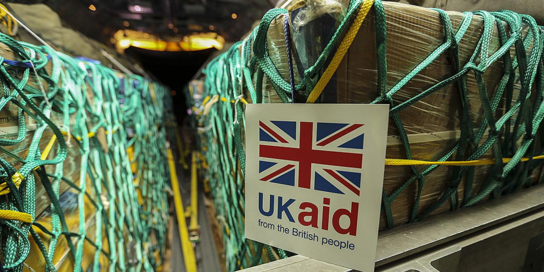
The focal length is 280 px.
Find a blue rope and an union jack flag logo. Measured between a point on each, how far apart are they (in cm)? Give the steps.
Blue rope: pixel (289, 56), depth ≈ 57.5 cm
Union jack flag logo: pixel (312, 154), depth ≈ 57.8 cm
Difference across the image ≈ 20.4 cm
Depth difference = 57.8 - 57.5 = 0.3 cm
Distance = sqrt(difference across the image^2 + depth difference^2) = sqrt(20.4^2 + 0.3^2) = 20.4 cm
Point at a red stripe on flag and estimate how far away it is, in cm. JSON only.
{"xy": [339, 134], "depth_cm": 54.8}
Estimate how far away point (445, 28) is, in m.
0.628
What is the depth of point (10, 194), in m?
0.664
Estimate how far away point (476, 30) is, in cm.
68.2
